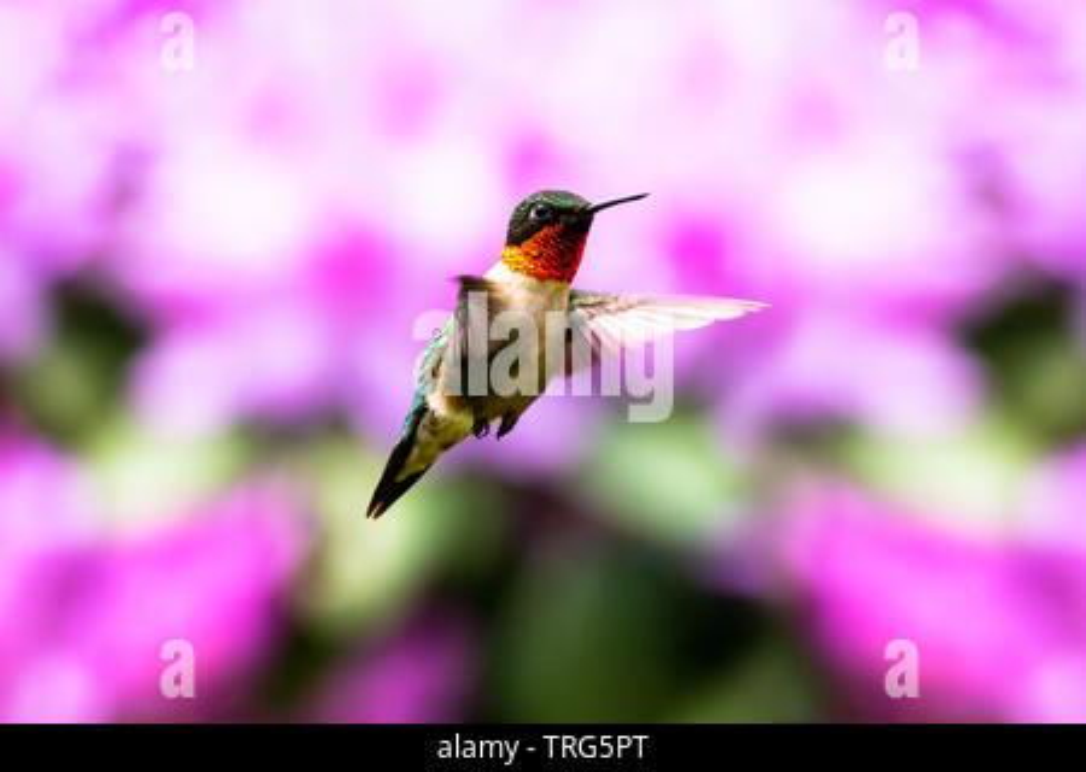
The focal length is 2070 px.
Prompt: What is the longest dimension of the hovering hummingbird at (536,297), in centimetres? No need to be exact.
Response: 8 cm

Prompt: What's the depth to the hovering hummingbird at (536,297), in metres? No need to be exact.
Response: 0.40 m

